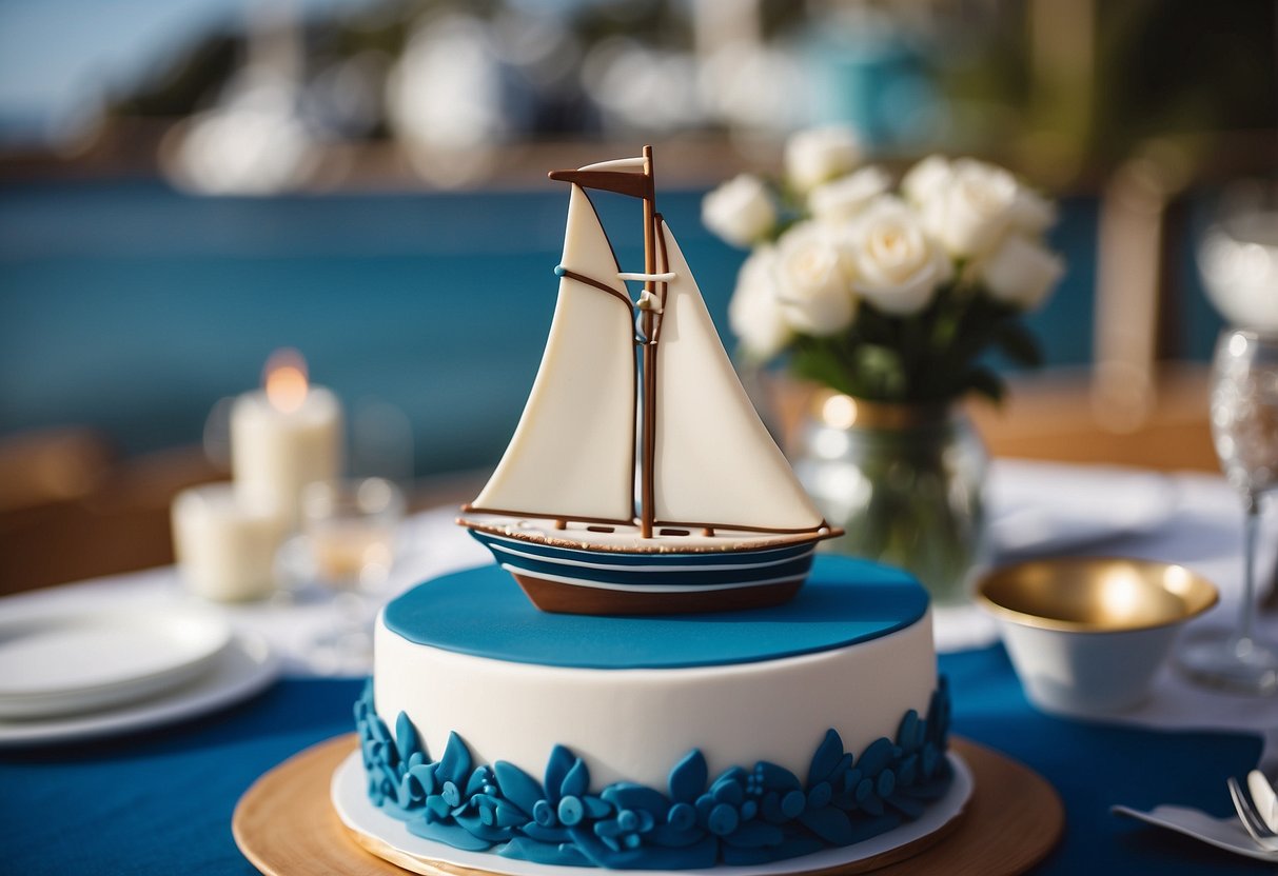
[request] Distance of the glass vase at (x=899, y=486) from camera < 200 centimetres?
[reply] yes
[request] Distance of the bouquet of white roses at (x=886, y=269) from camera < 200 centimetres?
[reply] yes
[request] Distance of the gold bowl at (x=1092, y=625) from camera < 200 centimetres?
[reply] yes
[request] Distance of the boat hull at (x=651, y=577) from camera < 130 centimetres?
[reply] yes
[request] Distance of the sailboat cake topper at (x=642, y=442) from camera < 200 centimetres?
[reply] yes
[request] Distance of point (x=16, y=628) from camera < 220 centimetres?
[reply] yes
